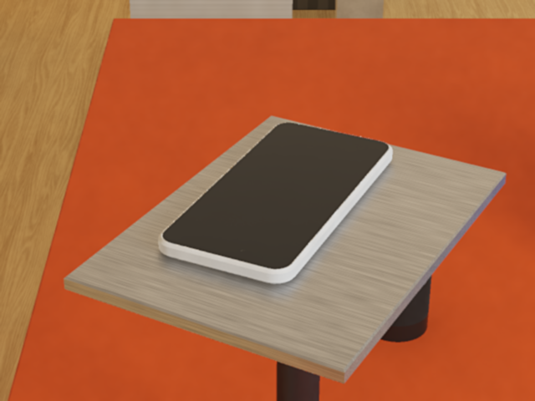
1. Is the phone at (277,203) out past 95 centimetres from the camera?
no
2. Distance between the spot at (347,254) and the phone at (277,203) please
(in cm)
around 5.1 centimetres
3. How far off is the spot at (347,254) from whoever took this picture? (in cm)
around 60.8 centimetres
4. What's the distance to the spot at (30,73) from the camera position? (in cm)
around 298.3 centimetres
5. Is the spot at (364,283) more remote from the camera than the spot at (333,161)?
no
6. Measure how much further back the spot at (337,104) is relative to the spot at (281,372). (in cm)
around 63.2 centimetres
